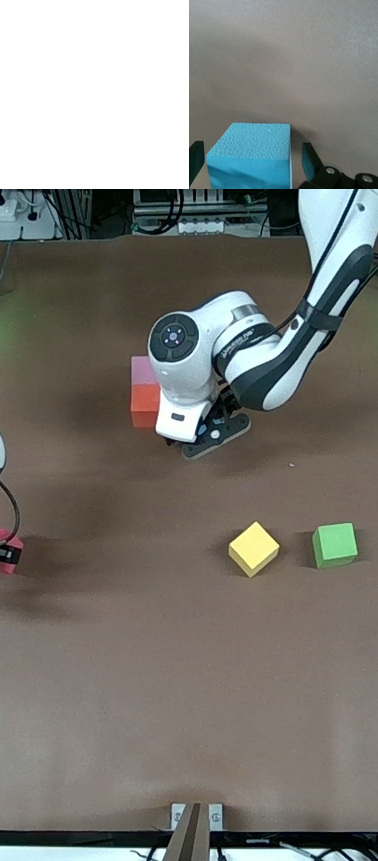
Q: Where's the blue block near (254,142) relative to you, gripper frame, all three ways? Report lengths in metres.
A: right by 0.003, up by 0.023 and back by 0.033
